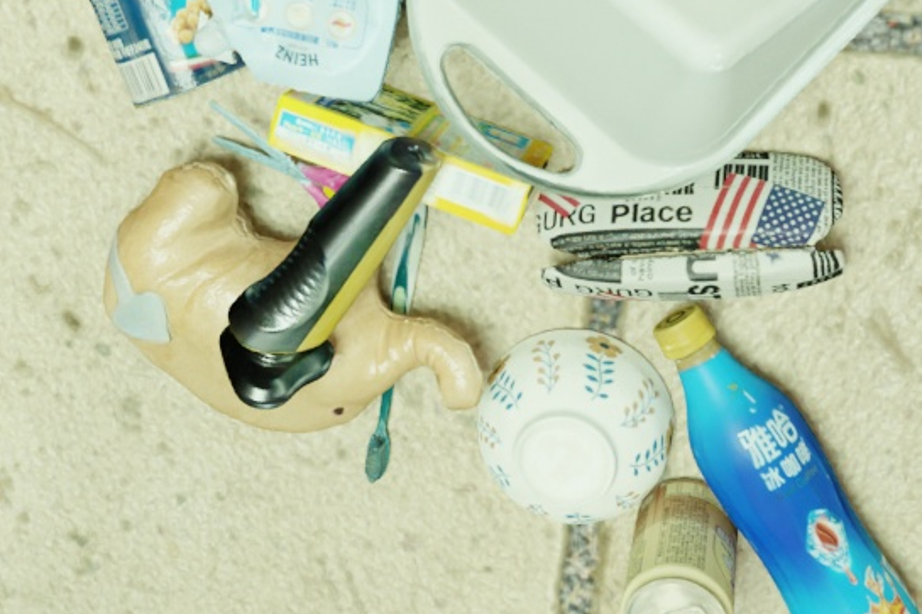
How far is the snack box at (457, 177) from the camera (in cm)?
83.5
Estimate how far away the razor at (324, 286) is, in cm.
79.8
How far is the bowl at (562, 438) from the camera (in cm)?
87.2
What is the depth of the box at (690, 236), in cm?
83.1
